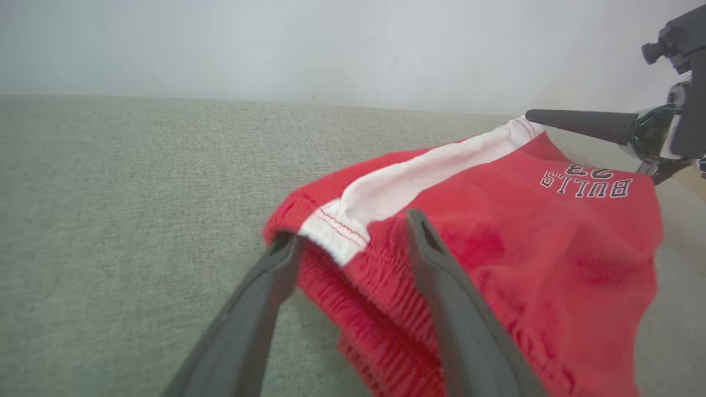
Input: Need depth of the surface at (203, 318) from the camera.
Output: 107 mm
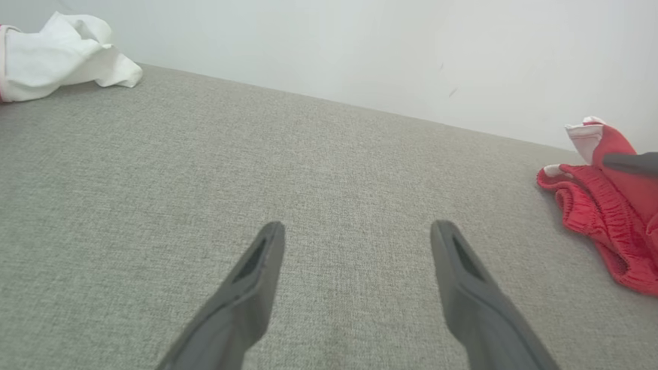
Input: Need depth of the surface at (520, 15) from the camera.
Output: 551 mm
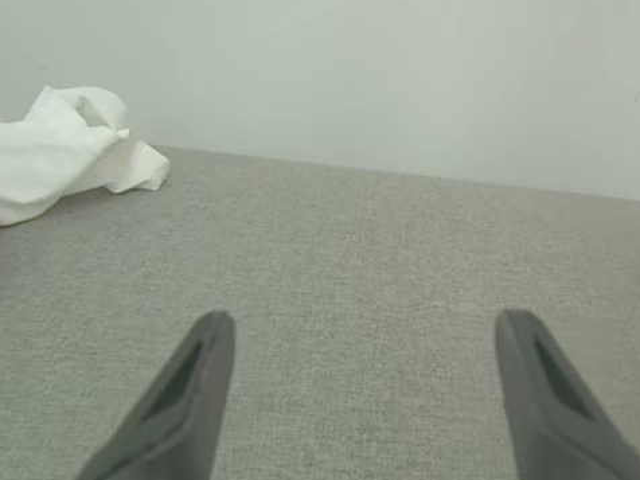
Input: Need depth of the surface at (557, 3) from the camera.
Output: 561 mm
